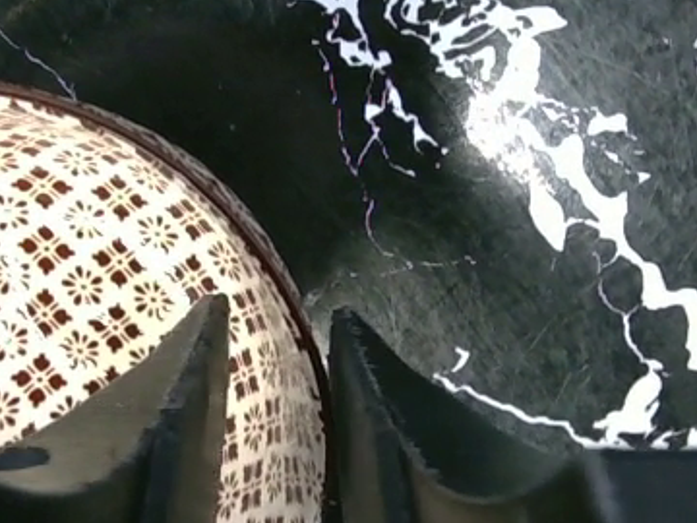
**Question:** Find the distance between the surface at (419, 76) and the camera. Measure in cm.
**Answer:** 16.1

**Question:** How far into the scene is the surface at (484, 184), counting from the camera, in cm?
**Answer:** 16.9

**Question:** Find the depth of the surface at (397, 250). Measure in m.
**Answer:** 0.176

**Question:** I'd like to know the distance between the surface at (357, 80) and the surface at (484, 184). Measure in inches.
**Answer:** 1.4

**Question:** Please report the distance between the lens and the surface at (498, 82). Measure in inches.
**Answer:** 6.3

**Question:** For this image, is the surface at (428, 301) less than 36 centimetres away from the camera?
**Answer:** yes

